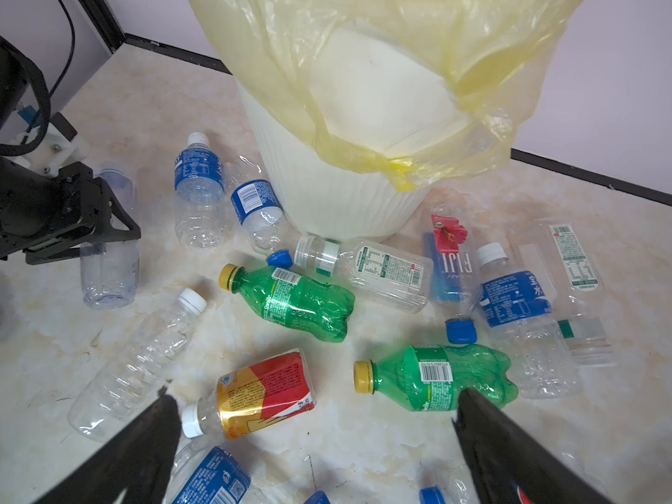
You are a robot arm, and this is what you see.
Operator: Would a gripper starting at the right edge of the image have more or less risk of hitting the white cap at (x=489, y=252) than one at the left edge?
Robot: More
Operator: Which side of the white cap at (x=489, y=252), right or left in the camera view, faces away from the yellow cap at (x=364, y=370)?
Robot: Right
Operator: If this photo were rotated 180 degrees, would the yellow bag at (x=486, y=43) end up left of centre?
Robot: Yes
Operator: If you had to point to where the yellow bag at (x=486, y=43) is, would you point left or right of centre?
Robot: Right
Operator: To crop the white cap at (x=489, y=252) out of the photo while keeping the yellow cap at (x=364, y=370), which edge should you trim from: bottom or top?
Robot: Top
